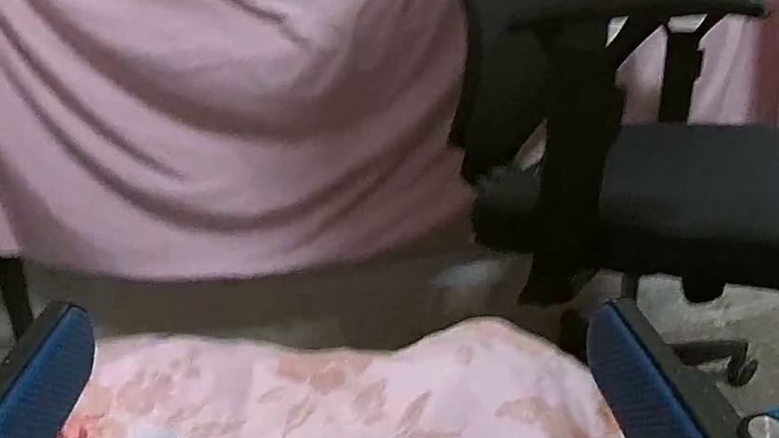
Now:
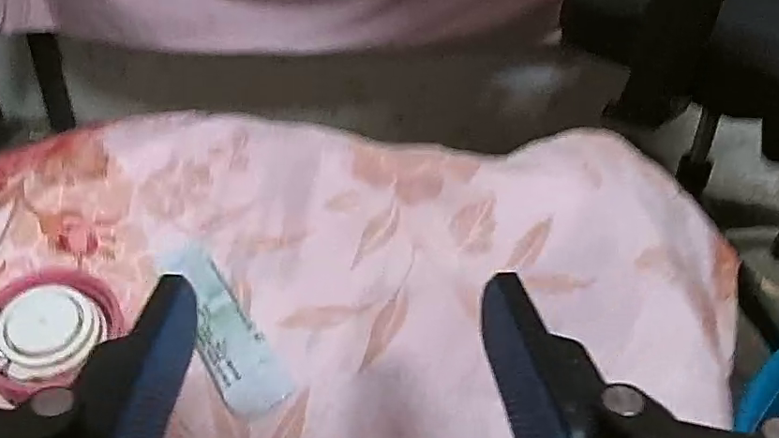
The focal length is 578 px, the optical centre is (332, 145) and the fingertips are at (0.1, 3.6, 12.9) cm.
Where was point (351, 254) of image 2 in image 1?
[279, 431]
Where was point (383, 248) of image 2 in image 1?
[304, 424]
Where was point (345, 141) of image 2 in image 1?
[273, 351]
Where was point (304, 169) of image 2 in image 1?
[242, 374]
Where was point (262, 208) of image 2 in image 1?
[213, 404]
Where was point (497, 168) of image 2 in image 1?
[389, 359]
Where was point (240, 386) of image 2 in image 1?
out of view
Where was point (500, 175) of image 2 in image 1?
[390, 364]
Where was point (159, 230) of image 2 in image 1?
[135, 423]
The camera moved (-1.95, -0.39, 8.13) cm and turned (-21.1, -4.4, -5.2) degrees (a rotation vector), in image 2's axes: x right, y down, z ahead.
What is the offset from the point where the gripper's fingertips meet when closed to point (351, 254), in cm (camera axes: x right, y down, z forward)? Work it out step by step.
Match in image 1: (279, 431)
Lens distortion: too large to triangulate
Depth ≈ 21.2 cm
Right of the camera = (x - centre x) * depth / focal length = (351 - 332) * 21.2 / 578 = 0.7 cm
Down from the camera = (y - centre y) * depth / focal length = (254 - 145) * 21.2 / 578 = 4.0 cm
Offset = (right, down, depth) - fingertips = (0.7, 4.0, 21.2) - (0.1, 3.6, 12.9) = (0.6, 0.4, 8.3) cm
If I closed now, would that point be between the fingertips? no
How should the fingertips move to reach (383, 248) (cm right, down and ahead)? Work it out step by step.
Match in image 1: (304, 424)
Lens distortion: too large to triangulate
Depth ≈ 21.1 cm
Right of the camera = (x - centre x) * depth / focal length = (383 - 332) * 21.1 / 578 = 1.9 cm
Down from the camera = (y - centre y) * depth / focal length = (248 - 145) * 21.1 / 578 = 3.8 cm
Offset = (right, down, depth) - fingertips = (1.9, 3.8, 21.1) - (0.1, 3.6, 12.9) = (1.8, 0.2, 8.2) cm
If I closed now, would that point be between the fingertips? no
